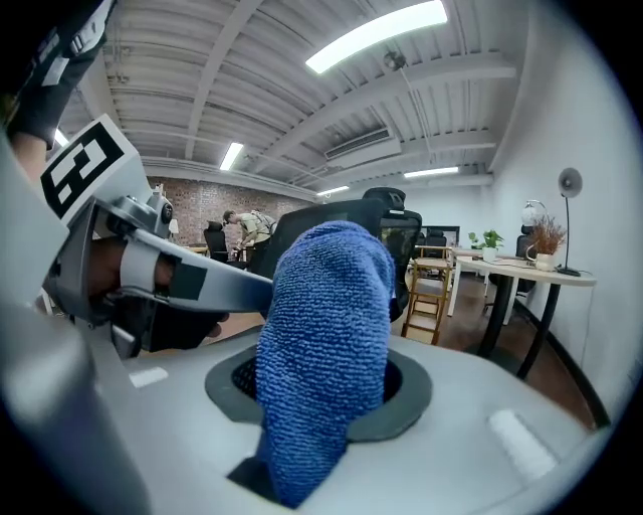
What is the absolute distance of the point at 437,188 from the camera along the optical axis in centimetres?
339.5

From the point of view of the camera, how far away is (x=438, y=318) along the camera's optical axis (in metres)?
0.878

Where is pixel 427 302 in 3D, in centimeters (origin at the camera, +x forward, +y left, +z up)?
(142.0, -120.8, -53.0)

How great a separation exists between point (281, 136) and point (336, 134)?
107.9 cm

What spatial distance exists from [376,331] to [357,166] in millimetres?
3981

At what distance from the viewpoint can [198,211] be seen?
10.341 ft

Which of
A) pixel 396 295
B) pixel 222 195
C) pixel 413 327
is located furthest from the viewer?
pixel 222 195

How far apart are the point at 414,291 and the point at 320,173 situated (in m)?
3.934

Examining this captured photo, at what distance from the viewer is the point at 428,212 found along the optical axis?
3721mm

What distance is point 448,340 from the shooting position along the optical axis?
38.71 inches

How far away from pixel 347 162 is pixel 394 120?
50.90 inches

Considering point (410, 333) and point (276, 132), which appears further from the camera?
point (276, 132)

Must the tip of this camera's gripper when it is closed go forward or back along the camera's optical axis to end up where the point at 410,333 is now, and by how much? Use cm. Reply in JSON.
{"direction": "forward", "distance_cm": 93.8}

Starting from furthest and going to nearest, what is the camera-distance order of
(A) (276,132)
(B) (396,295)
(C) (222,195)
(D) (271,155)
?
(C) (222,195)
(D) (271,155)
(A) (276,132)
(B) (396,295)

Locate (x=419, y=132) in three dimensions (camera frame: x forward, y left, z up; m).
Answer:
(2.125, -1.956, 2.345)

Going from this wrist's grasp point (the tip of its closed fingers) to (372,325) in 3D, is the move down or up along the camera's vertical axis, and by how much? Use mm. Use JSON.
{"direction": "up", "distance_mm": 23}

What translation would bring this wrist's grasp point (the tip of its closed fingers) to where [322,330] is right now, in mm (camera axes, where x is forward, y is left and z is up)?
(-49, -9, 22)

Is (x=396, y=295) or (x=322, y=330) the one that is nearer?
(x=322, y=330)

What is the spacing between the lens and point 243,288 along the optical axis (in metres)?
0.092

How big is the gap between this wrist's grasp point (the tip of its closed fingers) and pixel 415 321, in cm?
164.7

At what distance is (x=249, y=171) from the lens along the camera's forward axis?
3.694 meters

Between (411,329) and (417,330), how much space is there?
5.0cm

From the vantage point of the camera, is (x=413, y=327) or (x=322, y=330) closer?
(x=322, y=330)

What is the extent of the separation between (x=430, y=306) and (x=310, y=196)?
5.084m

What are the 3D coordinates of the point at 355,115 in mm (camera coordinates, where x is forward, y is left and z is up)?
(2010, -635, 2362)

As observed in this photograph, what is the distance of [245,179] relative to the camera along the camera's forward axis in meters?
3.733

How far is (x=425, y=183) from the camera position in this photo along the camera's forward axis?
10.932 feet
